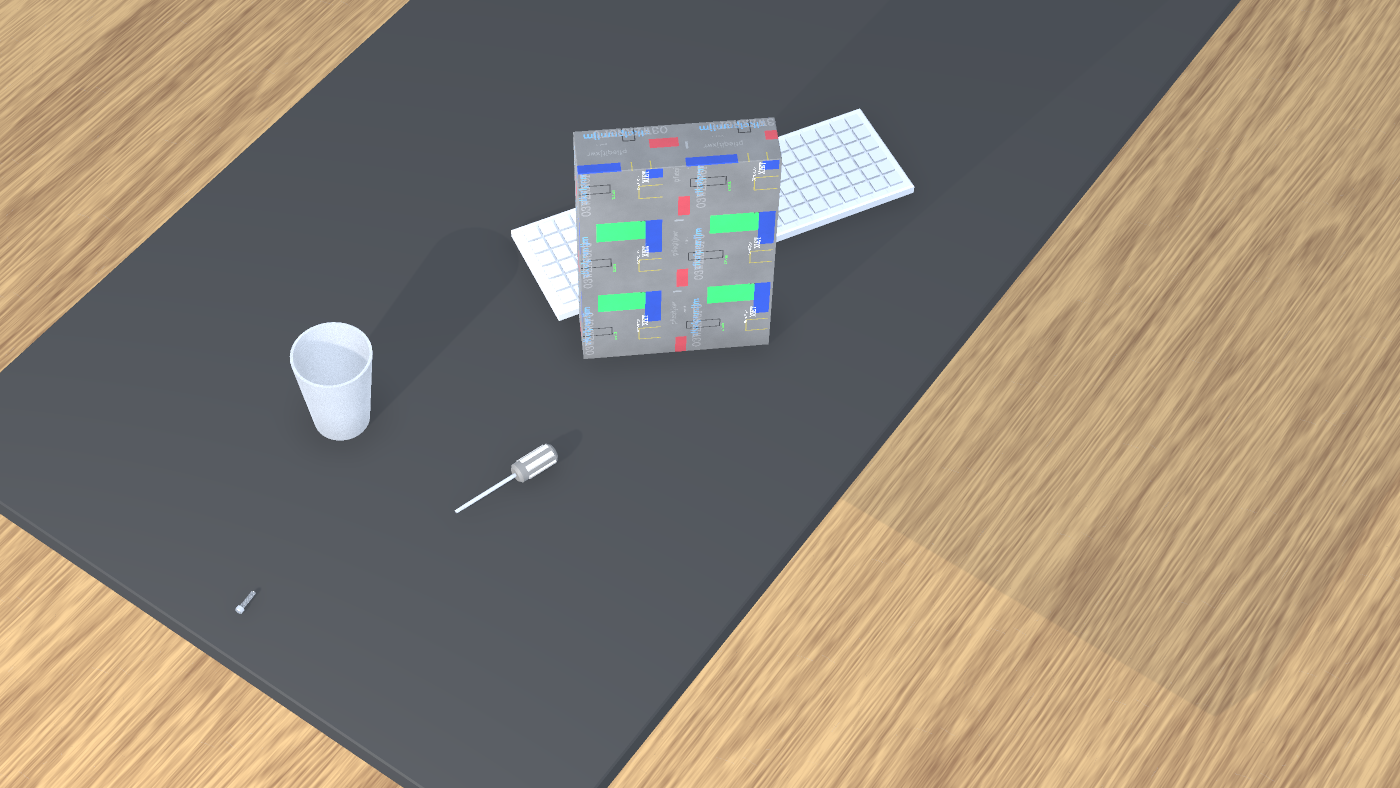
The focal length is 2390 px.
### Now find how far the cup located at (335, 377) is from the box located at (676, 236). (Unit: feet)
approx. 1.3 feet

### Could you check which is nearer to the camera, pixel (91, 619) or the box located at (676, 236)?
the box located at (676, 236)

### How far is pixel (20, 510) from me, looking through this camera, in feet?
approx. 7.9 feet

